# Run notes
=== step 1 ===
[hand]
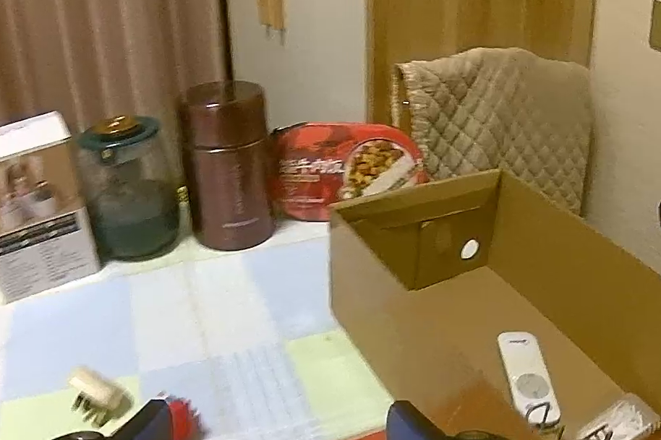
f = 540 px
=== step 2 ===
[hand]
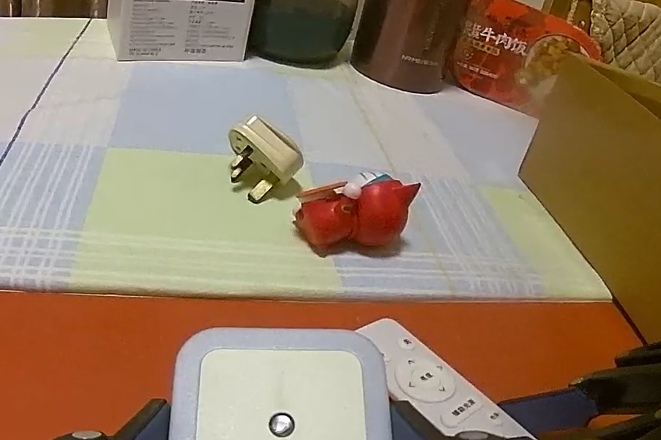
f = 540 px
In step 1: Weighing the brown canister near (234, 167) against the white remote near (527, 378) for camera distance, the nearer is the white remote.
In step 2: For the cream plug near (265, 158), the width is 5.2 cm.
